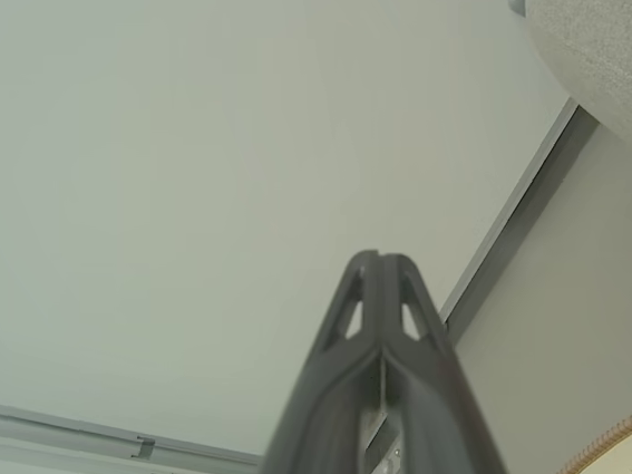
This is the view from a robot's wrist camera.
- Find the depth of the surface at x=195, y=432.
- 108.6 centimetres
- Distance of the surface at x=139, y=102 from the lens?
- 76.3 centimetres
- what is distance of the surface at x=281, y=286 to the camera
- 92.1 centimetres
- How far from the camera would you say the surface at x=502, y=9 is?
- 70.3 centimetres
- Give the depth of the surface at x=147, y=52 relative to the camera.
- 73.1 centimetres
